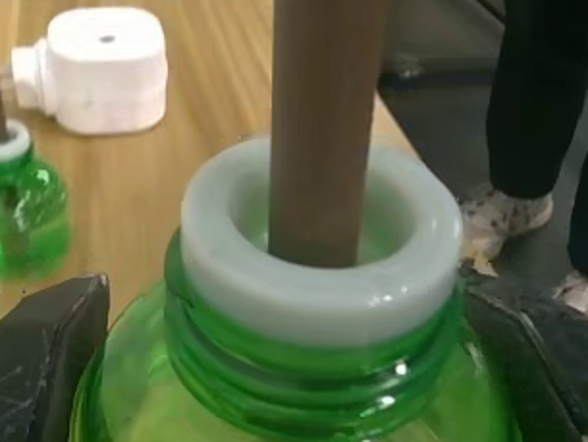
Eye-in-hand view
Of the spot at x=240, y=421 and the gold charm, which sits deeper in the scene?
Not in view.
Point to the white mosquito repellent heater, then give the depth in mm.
x=97, y=66, 339 mm
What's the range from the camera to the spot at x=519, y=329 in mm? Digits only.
76
